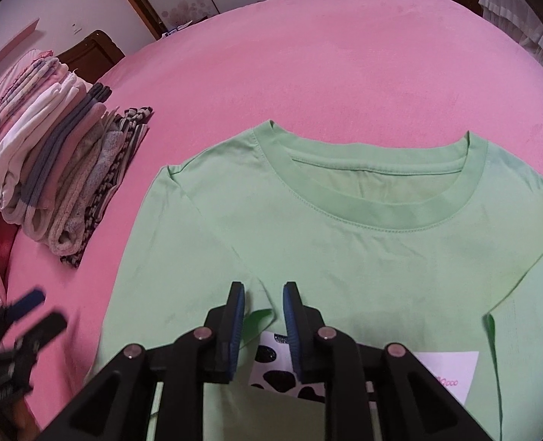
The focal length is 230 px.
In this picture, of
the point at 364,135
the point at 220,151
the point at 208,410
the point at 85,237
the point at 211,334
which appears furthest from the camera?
the point at 85,237

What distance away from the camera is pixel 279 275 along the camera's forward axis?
0.134 meters

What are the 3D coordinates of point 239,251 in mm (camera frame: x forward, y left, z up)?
(148, 20, -20)

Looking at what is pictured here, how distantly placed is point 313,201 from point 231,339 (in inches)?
3.96

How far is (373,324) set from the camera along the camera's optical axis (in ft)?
0.344

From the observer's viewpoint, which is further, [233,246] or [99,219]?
[99,219]

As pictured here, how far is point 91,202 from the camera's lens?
0.799 feet

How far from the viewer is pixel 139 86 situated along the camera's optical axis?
0.515 metres

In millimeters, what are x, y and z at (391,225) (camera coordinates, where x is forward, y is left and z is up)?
(124, -71, -3)

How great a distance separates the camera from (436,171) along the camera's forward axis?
126 mm

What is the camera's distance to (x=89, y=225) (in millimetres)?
243

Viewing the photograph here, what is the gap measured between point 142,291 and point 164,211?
2.80 inches

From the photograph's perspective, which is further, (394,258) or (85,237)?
(85,237)

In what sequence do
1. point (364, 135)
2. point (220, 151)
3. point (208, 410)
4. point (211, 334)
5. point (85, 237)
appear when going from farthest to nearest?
1. point (85, 237)
2. point (220, 151)
3. point (364, 135)
4. point (208, 410)
5. point (211, 334)

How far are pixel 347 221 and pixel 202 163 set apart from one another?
13.8cm

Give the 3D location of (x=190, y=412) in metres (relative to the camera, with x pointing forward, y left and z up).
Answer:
(0.040, 0.020, -0.048)

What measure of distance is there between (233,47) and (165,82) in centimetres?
17.2

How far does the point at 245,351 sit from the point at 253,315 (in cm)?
2.3

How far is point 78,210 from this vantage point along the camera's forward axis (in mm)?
226

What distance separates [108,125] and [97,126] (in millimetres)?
24

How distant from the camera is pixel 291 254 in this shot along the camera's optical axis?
5.40 inches

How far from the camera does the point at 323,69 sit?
0.228 metres

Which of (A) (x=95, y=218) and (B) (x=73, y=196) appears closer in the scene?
(B) (x=73, y=196)
